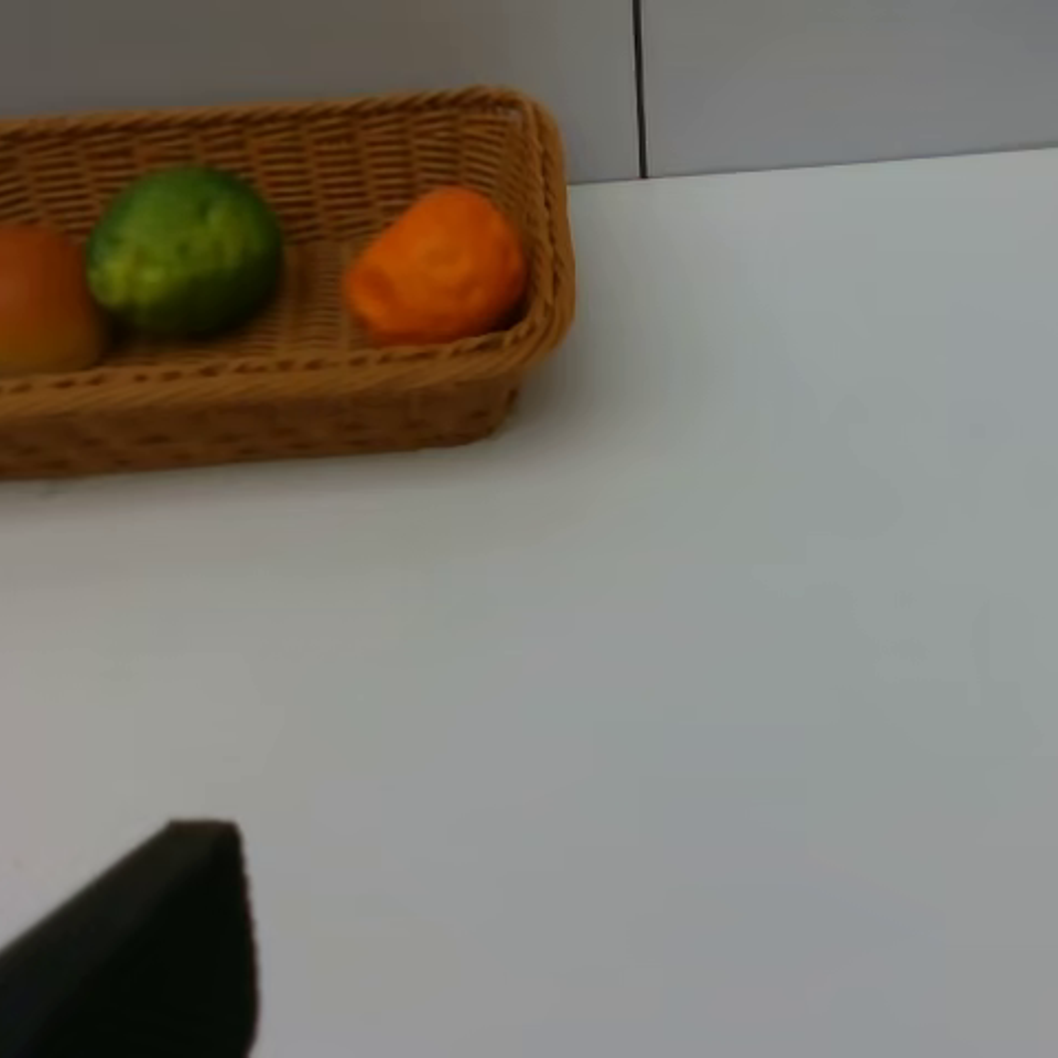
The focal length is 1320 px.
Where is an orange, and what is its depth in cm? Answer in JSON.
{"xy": [439, 276], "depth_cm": 51.4}
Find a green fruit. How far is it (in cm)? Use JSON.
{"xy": [186, 247], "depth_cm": 55.2}
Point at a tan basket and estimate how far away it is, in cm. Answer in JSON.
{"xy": [298, 384], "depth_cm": 48.6}
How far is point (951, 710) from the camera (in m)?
0.458
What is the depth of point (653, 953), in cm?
39.9
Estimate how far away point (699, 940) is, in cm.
40.2
